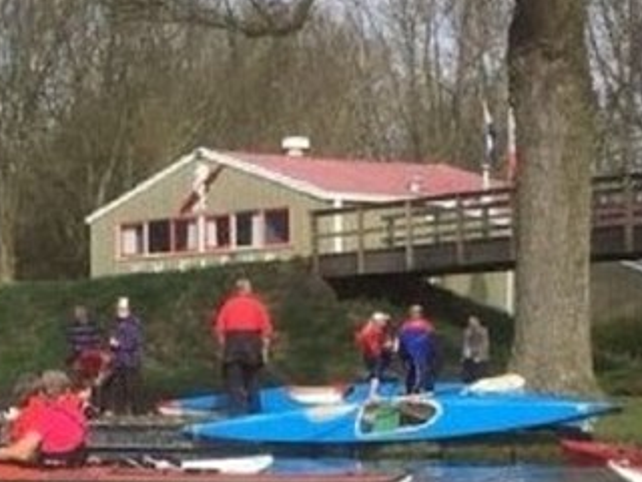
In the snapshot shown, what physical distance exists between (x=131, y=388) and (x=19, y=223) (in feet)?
120

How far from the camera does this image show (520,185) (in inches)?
1104

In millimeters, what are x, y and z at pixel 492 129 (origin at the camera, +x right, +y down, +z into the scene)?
(5636, -3662, 73086)

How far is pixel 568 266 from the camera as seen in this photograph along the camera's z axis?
27.9 meters

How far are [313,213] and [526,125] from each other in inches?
897

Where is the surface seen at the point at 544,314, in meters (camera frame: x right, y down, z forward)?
(2.80, 0.92, 27.84)

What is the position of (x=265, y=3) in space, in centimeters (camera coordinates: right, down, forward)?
(-71, -308, 2866)

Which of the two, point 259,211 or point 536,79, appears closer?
point 536,79

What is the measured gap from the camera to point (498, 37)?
255 ft

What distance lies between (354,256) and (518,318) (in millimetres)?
20982

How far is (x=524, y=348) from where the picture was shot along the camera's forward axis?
27949 millimetres

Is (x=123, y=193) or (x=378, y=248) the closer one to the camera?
(x=378, y=248)

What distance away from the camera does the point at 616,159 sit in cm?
6666

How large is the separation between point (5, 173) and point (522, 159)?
40.2 meters

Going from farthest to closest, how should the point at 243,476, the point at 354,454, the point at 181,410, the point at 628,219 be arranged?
the point at 628,219
the point at 181,410
the point at 354,454
the point at 243,476

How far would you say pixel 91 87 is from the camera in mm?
67459

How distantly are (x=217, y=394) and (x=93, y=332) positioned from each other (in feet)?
11.3

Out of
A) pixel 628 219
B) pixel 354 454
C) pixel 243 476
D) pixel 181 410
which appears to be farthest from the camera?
pixel 628 219

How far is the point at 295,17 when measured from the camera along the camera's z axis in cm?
2827

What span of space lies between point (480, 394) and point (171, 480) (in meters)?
6.26

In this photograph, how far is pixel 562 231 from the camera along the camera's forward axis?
91.3 ft

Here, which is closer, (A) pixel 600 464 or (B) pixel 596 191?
(A) pixel 600 464

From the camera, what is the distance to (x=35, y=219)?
68737 millimetres
